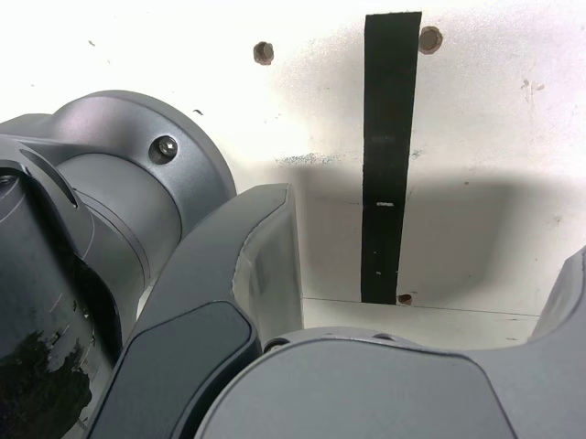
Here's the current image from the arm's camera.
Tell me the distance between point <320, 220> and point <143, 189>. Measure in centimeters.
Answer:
Roughly 8.7 cm in a straight line.
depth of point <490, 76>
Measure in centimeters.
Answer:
13.5 cm from the camera.
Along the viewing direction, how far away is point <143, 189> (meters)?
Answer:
0.153 m or so.
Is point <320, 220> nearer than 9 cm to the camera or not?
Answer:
No
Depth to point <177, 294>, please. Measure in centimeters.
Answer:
About 7.8 cm.
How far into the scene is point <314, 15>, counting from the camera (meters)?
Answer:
Estimated at 0.134 m.
